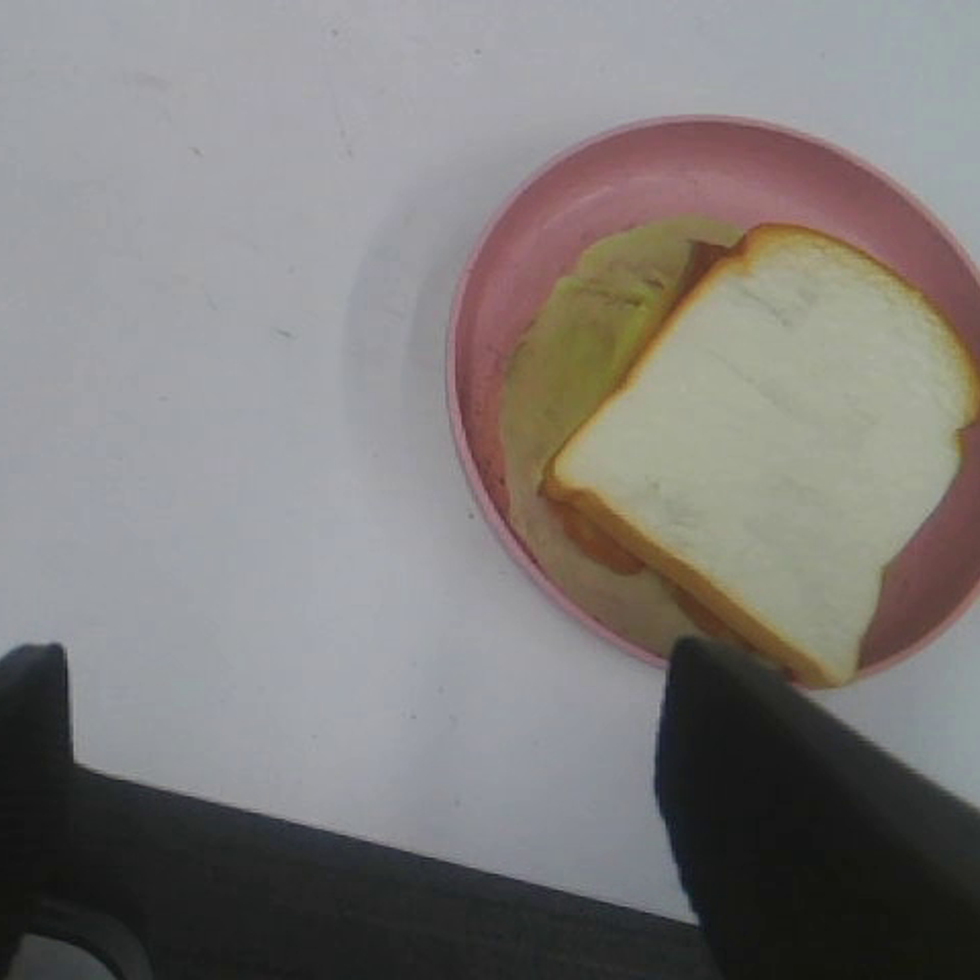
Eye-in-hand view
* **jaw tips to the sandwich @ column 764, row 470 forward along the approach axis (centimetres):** 20.1
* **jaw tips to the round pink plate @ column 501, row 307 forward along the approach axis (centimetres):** 27.4
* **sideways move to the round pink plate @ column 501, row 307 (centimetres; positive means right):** 5.6
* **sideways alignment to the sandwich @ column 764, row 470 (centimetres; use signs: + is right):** 13.2
